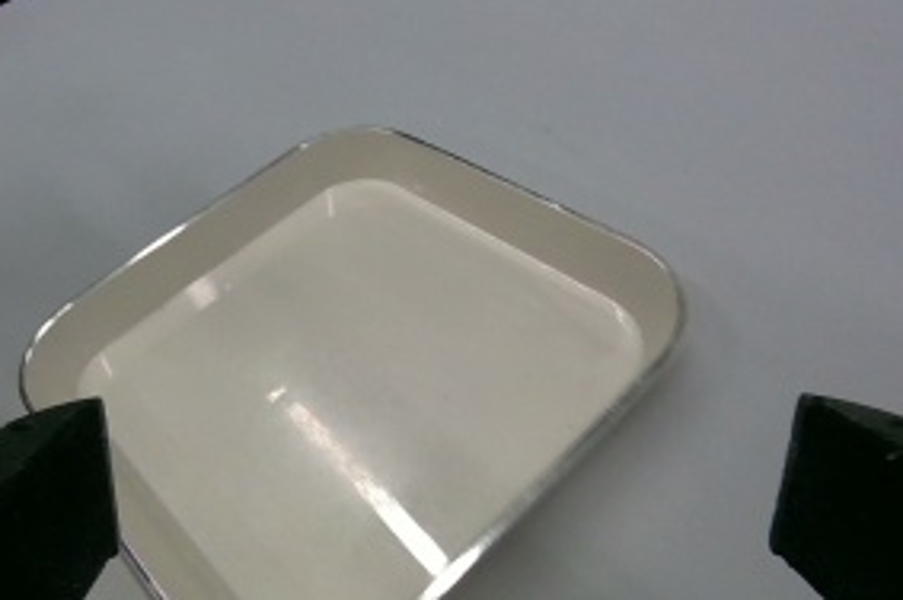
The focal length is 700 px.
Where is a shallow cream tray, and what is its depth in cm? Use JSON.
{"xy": [374, 406], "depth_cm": 19.1}
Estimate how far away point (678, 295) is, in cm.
17.4
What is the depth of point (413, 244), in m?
0.229
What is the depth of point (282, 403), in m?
0.199
